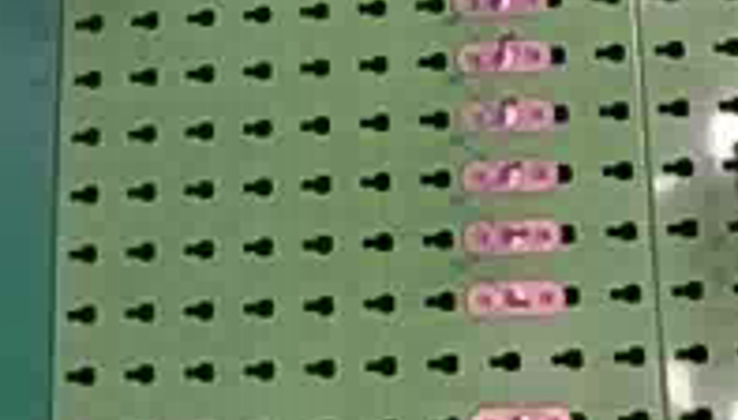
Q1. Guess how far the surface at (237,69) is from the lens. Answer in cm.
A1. Around 70.4 centimetres

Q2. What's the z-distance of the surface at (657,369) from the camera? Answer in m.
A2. Around 0.631 metres

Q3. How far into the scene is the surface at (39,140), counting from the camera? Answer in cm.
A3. Around 70.5 centimetres

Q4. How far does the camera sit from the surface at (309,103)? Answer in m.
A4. Around 0.692 metres

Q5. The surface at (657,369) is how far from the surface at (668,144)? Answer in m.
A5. Around 0.182 metres

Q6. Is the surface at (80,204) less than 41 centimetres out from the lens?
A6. No

